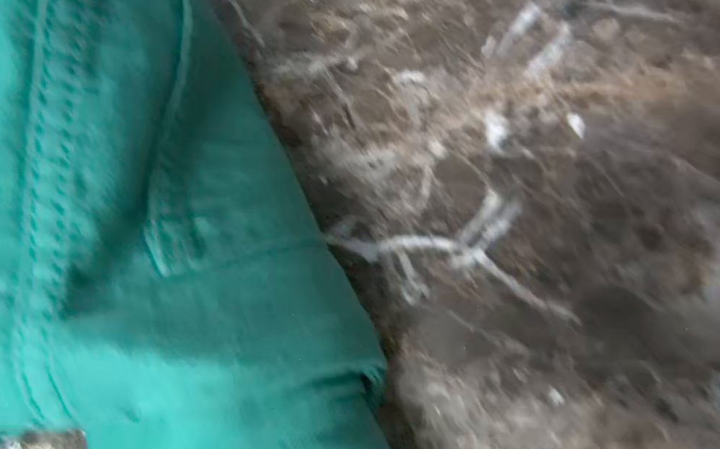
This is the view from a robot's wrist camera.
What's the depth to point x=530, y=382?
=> 0.174 m
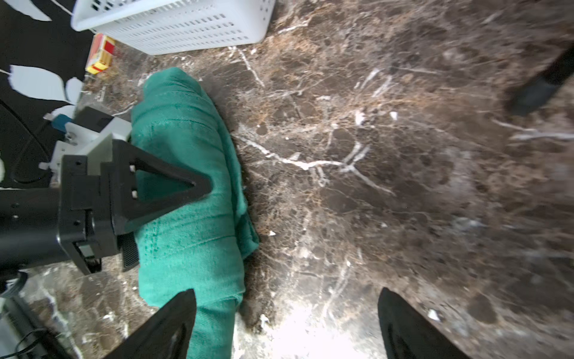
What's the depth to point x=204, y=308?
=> 0.172 m
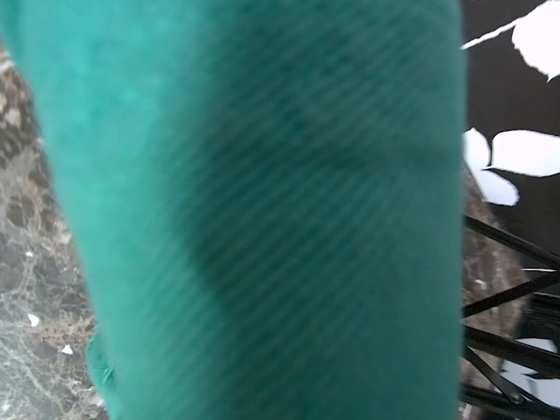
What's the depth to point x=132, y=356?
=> 0.065 m
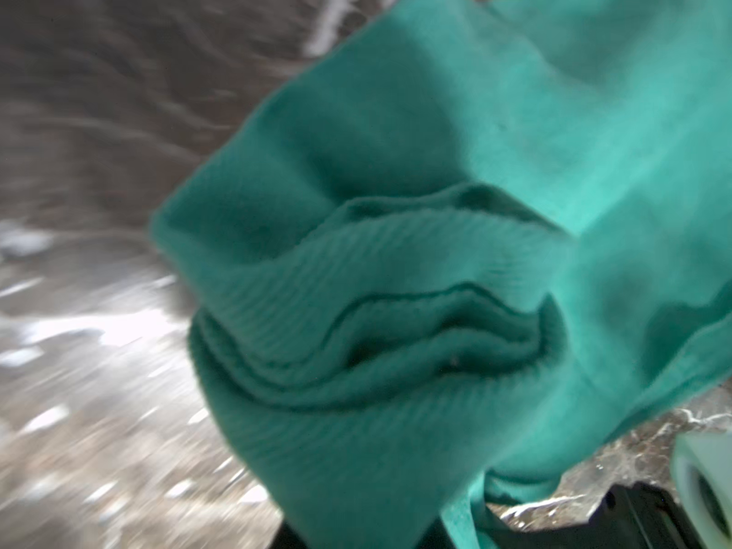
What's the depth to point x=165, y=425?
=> 0.121 m
